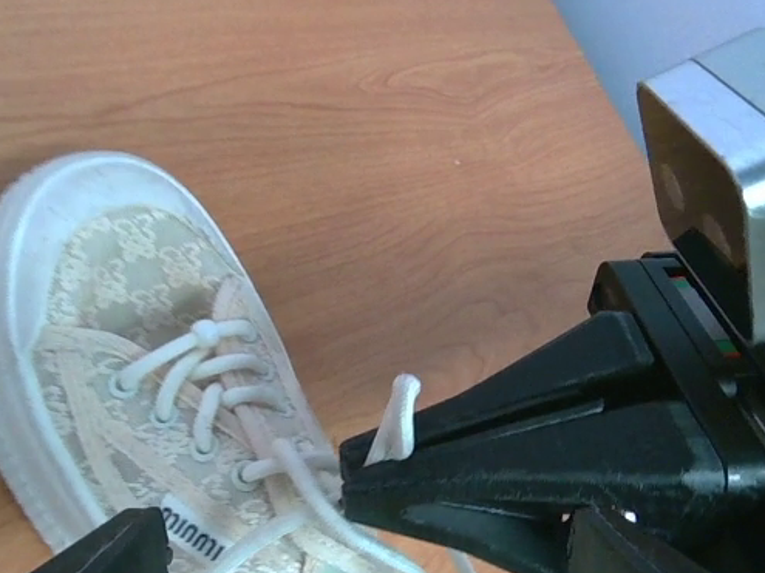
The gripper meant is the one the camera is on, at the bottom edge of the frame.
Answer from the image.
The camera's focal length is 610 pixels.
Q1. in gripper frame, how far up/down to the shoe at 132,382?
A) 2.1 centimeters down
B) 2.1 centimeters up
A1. A

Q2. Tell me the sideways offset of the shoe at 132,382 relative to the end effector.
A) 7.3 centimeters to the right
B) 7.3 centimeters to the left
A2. B

